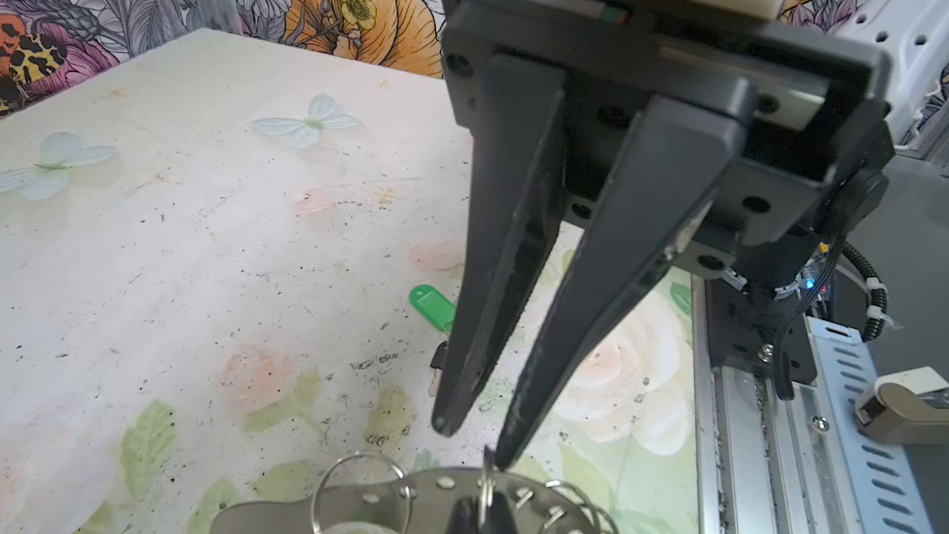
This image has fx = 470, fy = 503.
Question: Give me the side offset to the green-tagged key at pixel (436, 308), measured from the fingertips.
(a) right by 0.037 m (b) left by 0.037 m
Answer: b

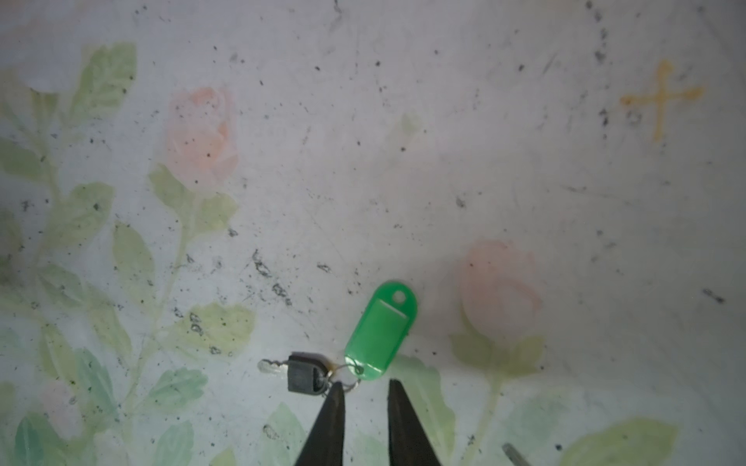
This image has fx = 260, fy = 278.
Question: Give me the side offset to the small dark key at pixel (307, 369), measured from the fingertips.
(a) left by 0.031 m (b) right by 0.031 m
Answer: a

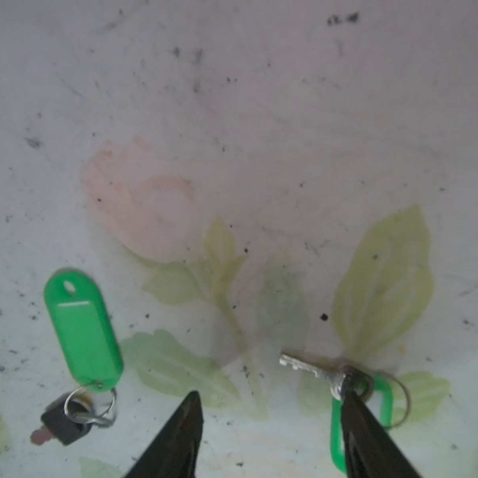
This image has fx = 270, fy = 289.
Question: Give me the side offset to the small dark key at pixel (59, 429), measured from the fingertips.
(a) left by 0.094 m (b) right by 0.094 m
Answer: a

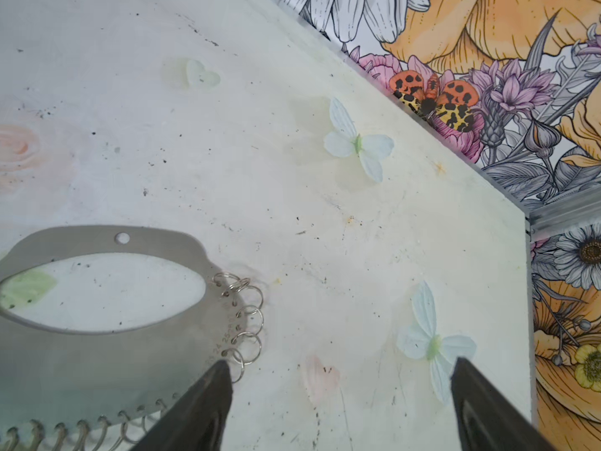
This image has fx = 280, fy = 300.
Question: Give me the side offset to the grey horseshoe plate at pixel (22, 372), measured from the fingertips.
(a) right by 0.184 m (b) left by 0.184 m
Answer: b

